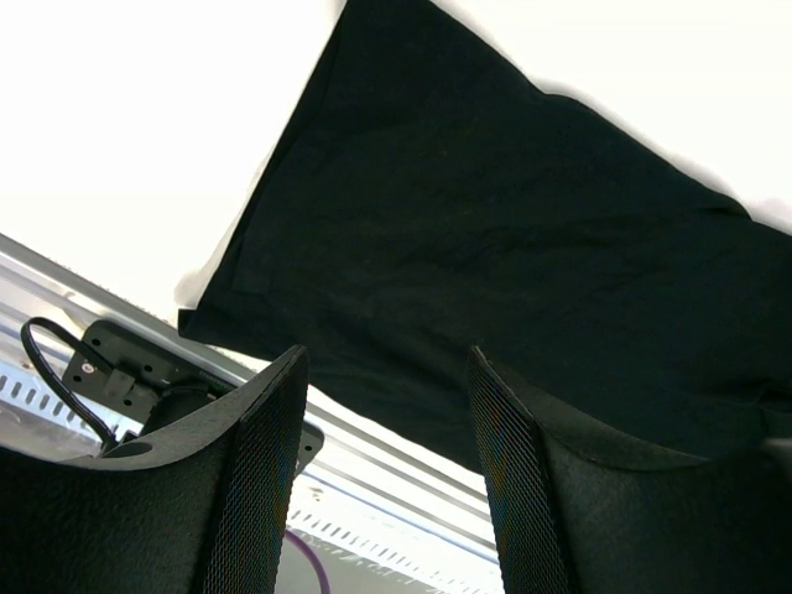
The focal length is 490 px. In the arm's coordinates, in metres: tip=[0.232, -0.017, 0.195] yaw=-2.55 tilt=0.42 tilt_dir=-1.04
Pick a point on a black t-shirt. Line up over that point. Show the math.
Black t-shirt: at (496, 223)
Where the gripper would land: (380, 205)
Offset right in the picture ≈ 0.075 m
Offset up in the picture ≈ -0.013 m
Picture right, in the arm's axes = (cos(yaw), sin(yaw)) = (cos(-2.55), sin(-2.55)) = (-0.830, -0.558)
Picture up, in the arm's axes = (-sin(yaw), cos(yaw)) = (0.558, -0.830)
Move = offset right * picture right + offset up * picture up = 0.075 * (-0.830, -0.558) + (-0.013) * (0.558, -0.830) = (-0.070, -0.031) m
Goal = tip + move = (0.232, -0.017) + (-0.070, -0.031) = (0.162, -0.048) m
Length of the move = sqrt((-0.070)^2 + (-0.031)^2) = 0.077 m
Lined up to begin with (within 0.02 m)? 0.077 >= 0.02, so no
